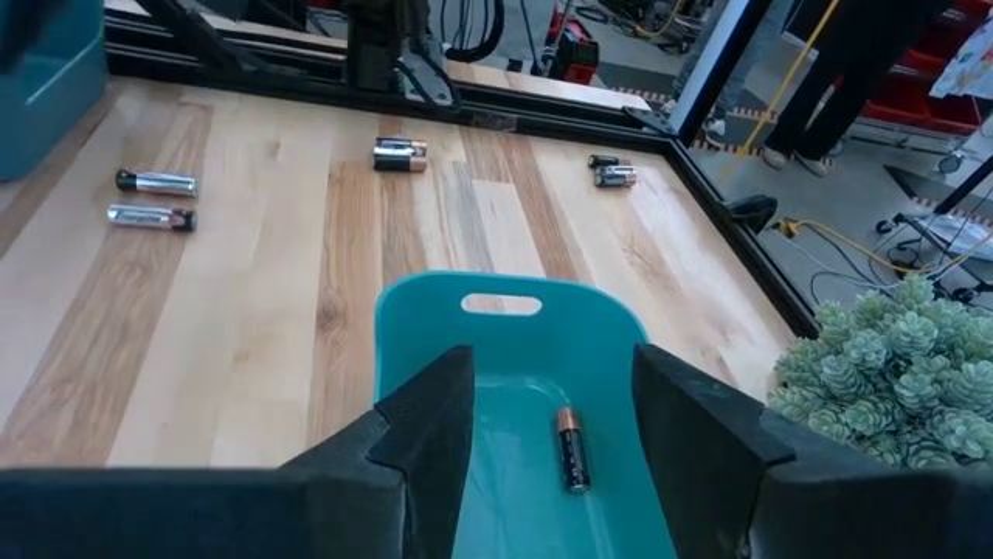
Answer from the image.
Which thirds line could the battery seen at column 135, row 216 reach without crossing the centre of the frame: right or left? Left
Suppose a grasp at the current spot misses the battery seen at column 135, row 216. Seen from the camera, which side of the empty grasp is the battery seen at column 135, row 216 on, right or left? Left
